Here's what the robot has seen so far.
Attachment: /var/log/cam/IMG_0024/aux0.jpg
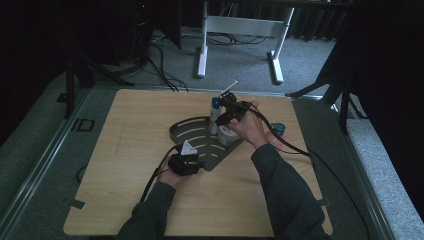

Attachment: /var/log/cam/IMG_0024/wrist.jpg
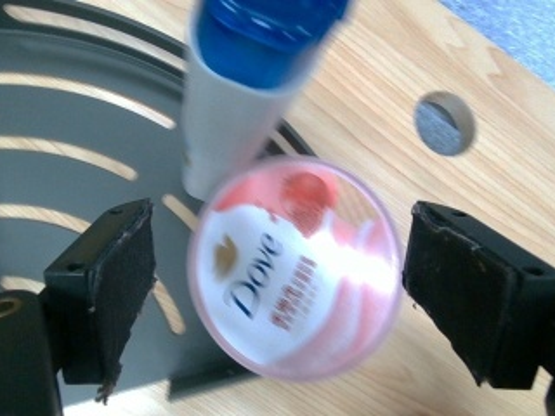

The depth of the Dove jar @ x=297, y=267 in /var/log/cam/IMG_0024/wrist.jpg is 0.162m.
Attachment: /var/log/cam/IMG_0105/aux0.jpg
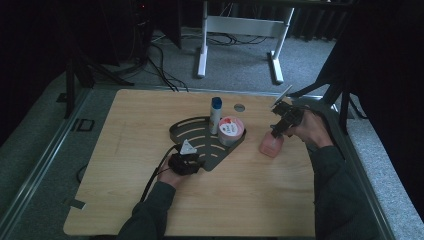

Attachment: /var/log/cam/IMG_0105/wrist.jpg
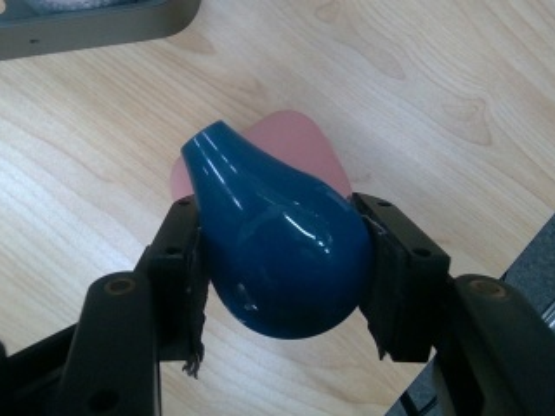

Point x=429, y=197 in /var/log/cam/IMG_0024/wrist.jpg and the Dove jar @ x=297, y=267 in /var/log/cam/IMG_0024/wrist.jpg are 0.148m apart.
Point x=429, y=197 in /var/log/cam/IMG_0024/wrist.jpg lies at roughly 0.271m from the camera.
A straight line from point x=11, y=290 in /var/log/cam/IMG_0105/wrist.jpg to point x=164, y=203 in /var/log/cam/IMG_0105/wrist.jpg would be 0.105m long.
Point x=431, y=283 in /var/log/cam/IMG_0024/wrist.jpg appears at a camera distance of 0.093m.
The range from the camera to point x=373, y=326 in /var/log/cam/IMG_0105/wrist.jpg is 0.090m.
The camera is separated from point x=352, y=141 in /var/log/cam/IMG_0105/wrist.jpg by 0.228m.
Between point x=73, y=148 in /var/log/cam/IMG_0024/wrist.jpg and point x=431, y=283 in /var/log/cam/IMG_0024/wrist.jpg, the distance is 0.203m.
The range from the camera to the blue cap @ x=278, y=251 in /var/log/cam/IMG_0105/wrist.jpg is 0.088m.
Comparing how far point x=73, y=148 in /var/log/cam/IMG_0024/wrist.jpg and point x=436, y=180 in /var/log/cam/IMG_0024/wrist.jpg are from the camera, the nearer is point x=73, y=148 in /var/log/cam/IMG_0024/wrist.jpg.
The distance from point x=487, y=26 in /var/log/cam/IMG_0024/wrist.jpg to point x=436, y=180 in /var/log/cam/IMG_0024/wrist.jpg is 1.045m.
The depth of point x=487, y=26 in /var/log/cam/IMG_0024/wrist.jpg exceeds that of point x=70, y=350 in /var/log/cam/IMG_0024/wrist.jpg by 1.015m.
